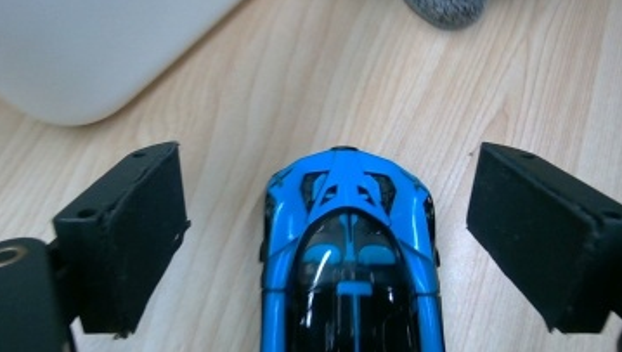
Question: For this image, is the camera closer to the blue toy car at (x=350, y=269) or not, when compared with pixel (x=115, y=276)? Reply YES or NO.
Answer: NO

